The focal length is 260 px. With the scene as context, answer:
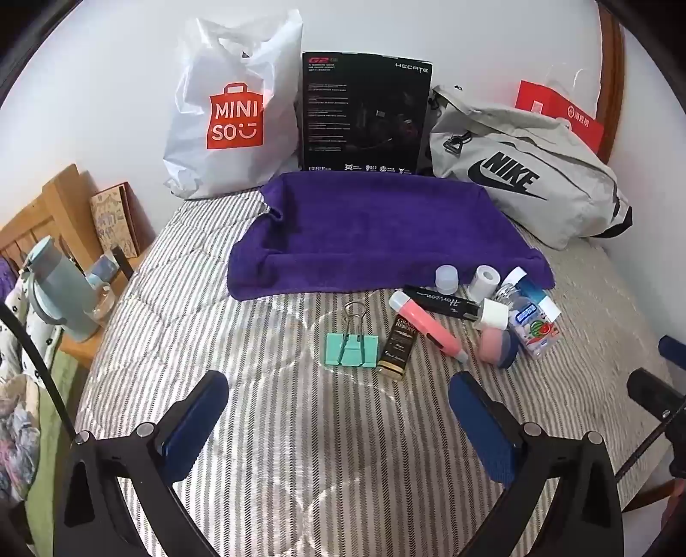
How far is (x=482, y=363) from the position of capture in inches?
8.27

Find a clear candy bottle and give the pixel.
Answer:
(534, 324)

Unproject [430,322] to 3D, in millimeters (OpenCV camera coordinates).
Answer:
(79, 22, 218)

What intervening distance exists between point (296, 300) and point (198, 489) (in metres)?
0.195

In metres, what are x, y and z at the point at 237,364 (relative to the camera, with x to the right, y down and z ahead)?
(-0.087, 0.057, 0.208)

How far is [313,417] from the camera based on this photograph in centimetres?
18.1

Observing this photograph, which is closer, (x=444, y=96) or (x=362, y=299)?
(x=362, y=299)

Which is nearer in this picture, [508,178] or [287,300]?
[287,300]

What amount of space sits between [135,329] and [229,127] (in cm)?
29.6

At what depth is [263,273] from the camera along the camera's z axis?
0.240 meters

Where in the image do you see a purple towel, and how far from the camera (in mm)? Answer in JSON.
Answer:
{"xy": [377, 232], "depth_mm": 324}

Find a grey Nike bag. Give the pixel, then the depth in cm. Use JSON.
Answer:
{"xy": [523, 172], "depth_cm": 30.8}

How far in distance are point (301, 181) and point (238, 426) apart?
340mm

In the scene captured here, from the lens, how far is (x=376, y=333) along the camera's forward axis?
0.764 ft

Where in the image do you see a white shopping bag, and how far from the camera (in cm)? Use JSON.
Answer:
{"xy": [232, 116], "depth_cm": 28.5}

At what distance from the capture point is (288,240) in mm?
306

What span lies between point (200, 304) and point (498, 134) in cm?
52.0

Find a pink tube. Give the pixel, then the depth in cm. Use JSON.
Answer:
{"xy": [429, 328], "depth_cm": 21.6}

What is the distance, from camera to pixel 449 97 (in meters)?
0.311

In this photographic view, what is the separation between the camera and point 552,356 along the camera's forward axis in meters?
0.211

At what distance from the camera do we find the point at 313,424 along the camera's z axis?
0.176 metres

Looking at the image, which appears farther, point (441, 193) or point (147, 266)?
point (441, 193)

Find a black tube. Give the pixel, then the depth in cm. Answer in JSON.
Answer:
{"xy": [442, 300], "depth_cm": 24.4}
